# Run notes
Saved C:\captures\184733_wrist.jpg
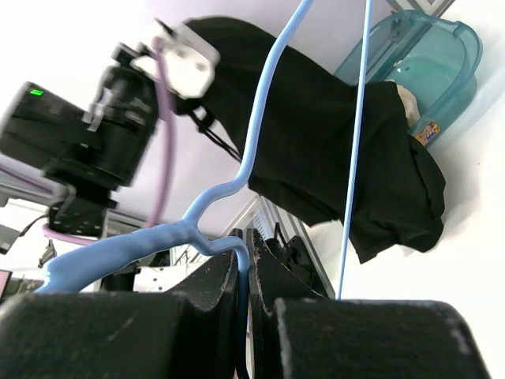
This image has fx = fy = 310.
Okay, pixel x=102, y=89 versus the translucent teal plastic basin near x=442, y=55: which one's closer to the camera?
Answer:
pixel x=102, y=89
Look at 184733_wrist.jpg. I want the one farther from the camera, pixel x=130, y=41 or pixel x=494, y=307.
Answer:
pixel x=130, y=41
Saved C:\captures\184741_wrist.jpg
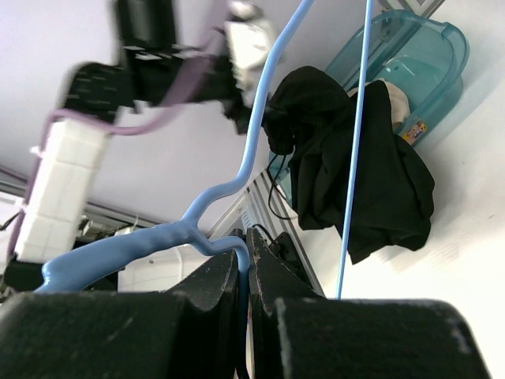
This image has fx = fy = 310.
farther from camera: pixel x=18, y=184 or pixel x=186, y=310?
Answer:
pixel x=18, y=184
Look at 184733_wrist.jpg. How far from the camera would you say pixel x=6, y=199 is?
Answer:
660 mm
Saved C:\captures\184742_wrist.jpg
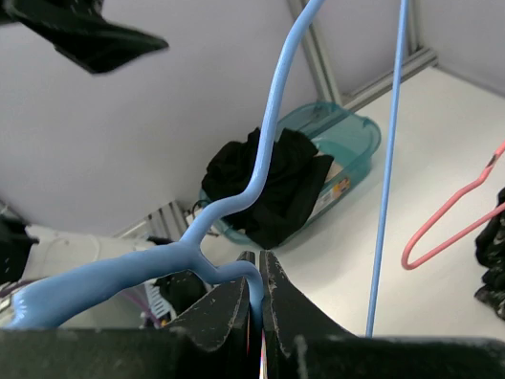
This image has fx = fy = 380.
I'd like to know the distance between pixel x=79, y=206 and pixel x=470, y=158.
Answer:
819 mm
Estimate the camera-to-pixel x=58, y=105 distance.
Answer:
724 mm
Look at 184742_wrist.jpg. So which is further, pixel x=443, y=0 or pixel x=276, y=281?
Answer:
pixel x=443, y=0
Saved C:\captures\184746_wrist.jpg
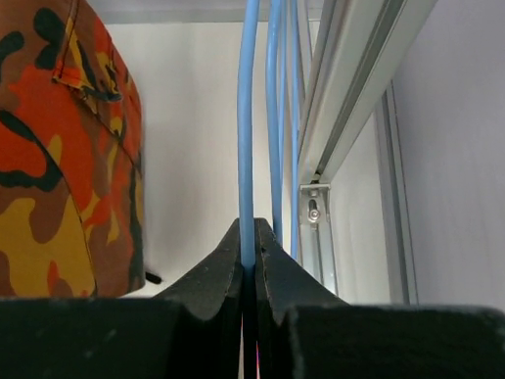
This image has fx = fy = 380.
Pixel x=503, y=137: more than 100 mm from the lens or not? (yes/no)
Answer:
yes
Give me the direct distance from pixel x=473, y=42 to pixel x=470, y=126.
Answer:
81 mm
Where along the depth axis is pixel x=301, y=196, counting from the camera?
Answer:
459 mm
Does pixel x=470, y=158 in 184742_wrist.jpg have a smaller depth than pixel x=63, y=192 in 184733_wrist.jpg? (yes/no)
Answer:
no
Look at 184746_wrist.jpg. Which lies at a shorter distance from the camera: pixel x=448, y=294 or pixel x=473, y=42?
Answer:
pixel x=473, y=42
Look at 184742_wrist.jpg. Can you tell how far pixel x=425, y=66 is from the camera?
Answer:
926 mm
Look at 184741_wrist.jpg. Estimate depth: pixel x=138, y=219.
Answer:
804 mm
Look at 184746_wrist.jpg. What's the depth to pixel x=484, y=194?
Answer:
349 mm
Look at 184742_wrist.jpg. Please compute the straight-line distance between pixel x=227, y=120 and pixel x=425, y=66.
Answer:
514 mm
